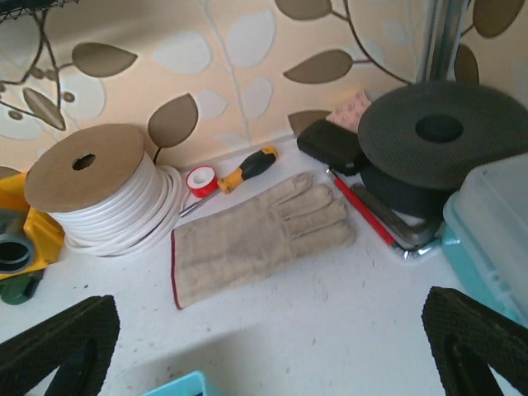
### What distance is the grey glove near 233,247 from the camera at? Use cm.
42.0 cm

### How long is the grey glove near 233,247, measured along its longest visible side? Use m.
0.242 m

